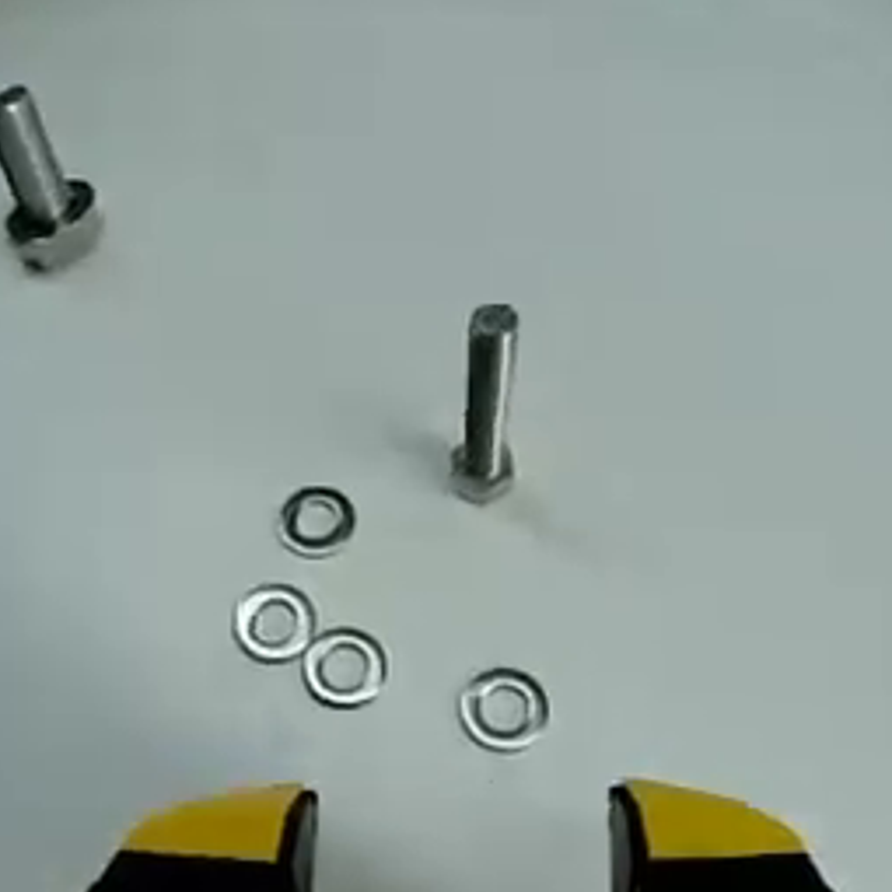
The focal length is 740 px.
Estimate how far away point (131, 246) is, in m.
0.24
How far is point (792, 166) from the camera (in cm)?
27.1
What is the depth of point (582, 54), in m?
0.32
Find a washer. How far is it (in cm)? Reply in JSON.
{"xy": [494, 732], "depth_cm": 15.9}
